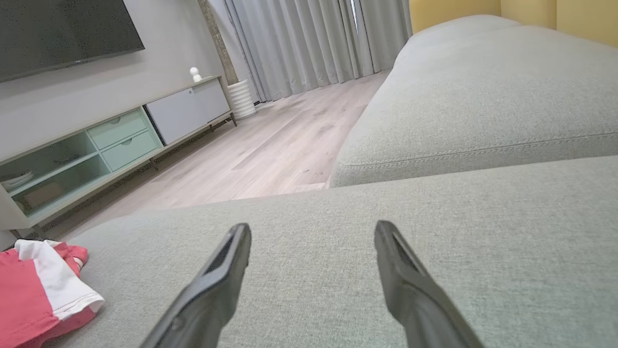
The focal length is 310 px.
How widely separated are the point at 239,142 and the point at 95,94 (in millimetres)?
1068

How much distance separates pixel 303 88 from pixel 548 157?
3552 mm

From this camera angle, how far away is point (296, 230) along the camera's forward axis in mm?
274

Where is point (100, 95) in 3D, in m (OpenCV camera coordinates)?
(-1.525, -0.571, 2.278)

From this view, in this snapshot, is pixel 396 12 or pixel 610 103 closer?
pixel 610 103

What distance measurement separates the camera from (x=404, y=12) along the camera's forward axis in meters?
3.122

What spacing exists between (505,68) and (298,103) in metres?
2.720

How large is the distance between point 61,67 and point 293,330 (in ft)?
8.349

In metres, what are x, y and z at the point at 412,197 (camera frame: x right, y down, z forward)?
(0.093, 0.021, 0.277)

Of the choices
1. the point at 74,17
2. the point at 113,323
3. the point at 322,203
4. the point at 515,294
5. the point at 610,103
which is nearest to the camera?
the point at 515,294

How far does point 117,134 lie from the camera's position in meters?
1.992

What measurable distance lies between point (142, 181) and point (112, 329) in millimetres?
2274

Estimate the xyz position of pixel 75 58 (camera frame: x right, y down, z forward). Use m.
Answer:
(-1.545, -0.761, 2.067)

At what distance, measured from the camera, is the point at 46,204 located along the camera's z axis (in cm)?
171.7

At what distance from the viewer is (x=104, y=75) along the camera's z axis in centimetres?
232.6

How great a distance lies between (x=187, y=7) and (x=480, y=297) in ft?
12.024

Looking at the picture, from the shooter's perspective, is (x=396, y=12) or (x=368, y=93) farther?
(x=396, y=12)

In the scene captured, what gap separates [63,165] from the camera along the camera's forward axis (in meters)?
1.773

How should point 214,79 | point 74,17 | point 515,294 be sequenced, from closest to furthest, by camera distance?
point 515,294, point 74,17, point 214,79

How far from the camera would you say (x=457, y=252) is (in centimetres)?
18.7

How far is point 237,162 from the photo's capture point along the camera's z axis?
193.7cm

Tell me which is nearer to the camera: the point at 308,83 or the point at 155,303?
the point at 155,303

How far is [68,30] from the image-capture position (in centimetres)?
204.9
